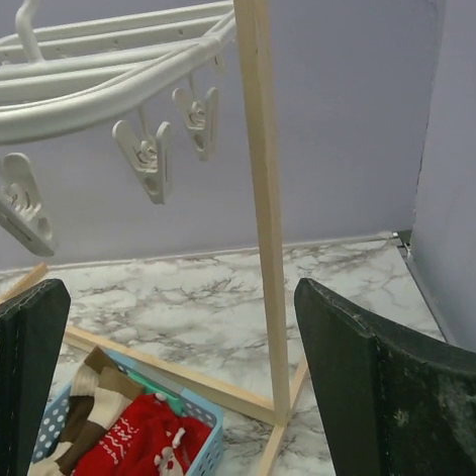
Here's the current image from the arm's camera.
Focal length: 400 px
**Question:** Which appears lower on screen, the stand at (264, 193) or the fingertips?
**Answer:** the fingertips

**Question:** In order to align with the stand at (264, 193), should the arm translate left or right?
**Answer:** right

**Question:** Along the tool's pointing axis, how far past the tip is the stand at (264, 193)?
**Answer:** roughly 0.132 metres

